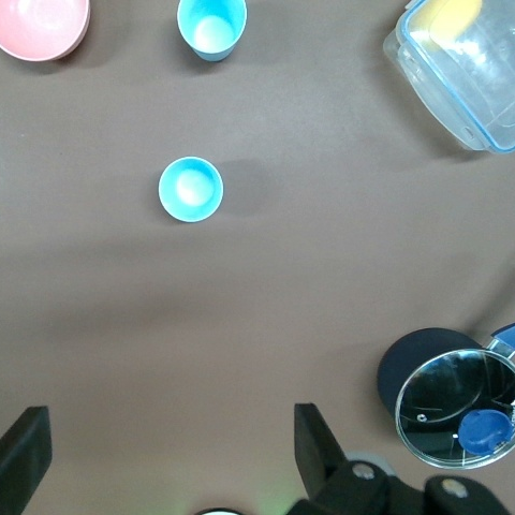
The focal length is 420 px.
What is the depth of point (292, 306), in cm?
60.2
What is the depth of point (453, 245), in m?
0.57
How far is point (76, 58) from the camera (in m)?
0.55
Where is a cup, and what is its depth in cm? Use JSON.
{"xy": [211, 24], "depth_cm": 52.1}
